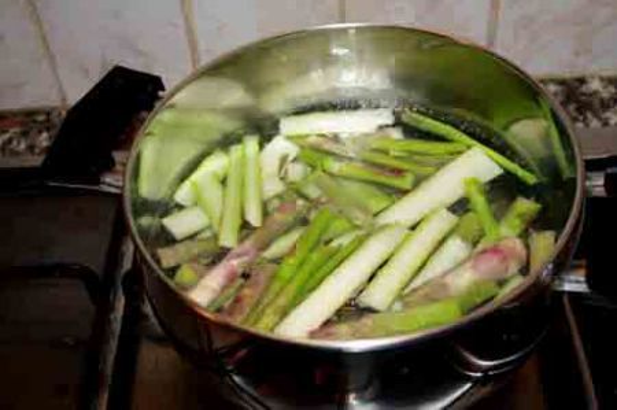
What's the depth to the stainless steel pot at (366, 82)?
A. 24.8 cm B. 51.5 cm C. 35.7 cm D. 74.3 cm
D
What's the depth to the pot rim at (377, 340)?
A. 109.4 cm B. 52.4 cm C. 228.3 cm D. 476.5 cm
B
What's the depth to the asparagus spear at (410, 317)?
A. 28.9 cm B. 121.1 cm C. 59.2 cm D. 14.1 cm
C
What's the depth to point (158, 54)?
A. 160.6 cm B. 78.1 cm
B
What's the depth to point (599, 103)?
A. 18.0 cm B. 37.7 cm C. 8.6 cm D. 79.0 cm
D
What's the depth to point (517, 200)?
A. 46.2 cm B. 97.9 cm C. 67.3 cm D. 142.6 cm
C
